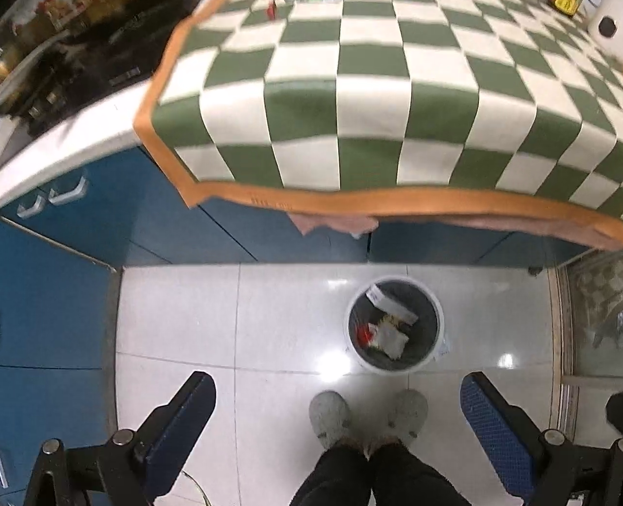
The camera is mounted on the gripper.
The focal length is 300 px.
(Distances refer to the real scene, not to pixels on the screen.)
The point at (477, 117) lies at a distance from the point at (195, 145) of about 0.32 meters.
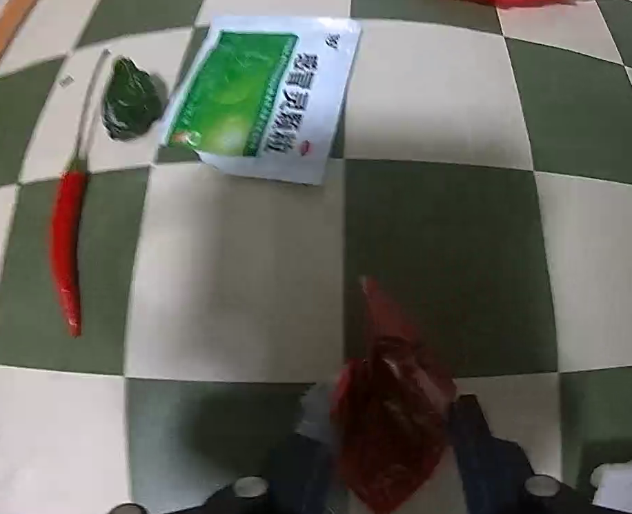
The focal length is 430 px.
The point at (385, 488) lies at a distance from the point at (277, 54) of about 0.20 meters.
